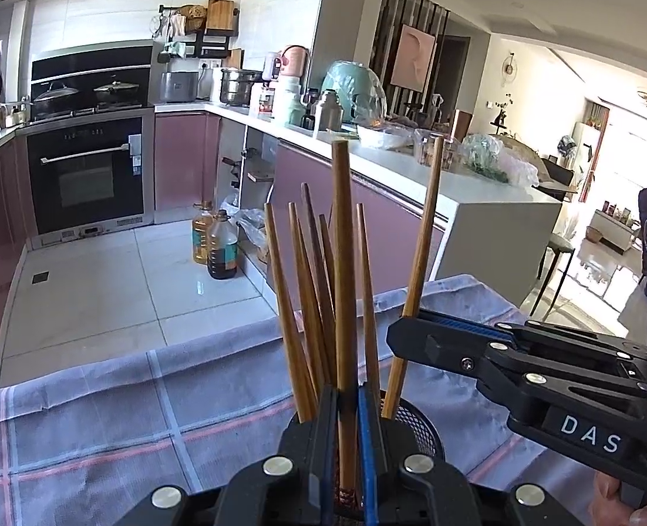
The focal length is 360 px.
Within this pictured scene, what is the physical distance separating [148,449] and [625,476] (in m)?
0.303

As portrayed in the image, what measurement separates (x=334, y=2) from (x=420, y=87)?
2.429m

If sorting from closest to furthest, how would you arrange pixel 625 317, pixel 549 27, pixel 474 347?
pixel 474 347, pixel 625 317, pixel 549 27

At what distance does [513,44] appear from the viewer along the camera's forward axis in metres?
3.712

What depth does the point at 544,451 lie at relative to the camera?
271mm

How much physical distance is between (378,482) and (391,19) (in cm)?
400.6

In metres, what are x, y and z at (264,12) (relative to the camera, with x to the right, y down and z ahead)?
(-0.412, -1.679, 1.968)

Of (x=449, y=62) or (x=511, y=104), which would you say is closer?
(x=449, y=62)

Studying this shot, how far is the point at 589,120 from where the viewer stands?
4.885 m

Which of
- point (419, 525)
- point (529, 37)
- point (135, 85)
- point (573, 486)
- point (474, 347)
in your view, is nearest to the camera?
point (419, 525)

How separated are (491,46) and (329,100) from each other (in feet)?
12.360

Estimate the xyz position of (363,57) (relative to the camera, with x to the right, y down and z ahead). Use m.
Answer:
(0.359, -2.056, 3.167)

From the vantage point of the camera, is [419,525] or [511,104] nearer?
[419,525]

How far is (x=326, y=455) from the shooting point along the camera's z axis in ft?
0.260

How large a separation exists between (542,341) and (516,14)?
4.547 meters

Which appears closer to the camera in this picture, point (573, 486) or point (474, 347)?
point (474, 347)

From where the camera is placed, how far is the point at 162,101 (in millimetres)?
2073

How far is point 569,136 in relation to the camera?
4.990 meters

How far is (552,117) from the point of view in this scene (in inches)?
186.84

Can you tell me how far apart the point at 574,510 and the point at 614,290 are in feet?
13.645

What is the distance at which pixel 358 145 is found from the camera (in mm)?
1100

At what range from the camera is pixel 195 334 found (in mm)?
1441

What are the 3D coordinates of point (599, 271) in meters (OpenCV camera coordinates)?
(3.094, 0.008, 3.206)
